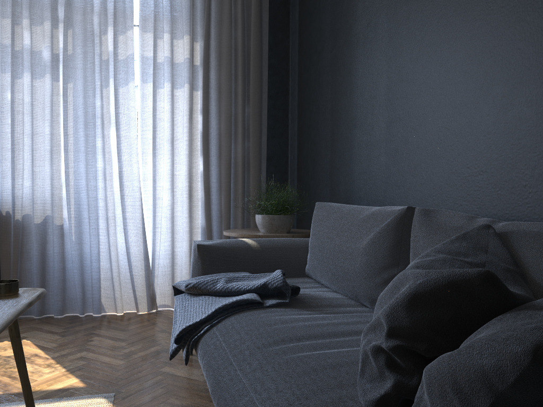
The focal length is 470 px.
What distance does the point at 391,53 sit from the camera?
226 cm

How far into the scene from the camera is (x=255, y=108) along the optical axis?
351cm

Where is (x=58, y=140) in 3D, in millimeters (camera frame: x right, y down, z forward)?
(-1428, -474, 3145)

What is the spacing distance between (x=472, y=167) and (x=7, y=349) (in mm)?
2435

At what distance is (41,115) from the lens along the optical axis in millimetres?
3127

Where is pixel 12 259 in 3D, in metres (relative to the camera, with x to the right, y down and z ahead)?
(-1.71, 0.32, 3.10)

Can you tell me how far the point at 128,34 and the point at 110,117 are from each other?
1.95ft

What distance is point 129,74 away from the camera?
3.28 metres

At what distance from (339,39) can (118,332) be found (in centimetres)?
222

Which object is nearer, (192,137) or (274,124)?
(192,137)

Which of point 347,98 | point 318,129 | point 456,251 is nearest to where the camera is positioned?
point 456,251

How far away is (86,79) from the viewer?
3186 mm

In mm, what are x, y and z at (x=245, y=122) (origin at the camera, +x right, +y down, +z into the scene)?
(-194, -666, 3544)

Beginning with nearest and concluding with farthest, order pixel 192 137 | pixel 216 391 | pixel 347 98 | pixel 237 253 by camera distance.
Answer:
1. pixel 216 391
2. pixel 237 253
3. pixel 347 98
4. pixel 192 137

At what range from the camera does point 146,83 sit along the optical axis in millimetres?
3322

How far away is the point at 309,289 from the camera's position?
2.05m

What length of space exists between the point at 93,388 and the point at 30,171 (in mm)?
1766

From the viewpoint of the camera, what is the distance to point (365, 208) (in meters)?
1.96

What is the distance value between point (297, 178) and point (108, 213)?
1.40 m

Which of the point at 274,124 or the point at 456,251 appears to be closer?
the point at 456,251

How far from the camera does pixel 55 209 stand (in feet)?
10.3

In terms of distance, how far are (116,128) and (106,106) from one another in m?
0.16

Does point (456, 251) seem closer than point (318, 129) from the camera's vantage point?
Yes
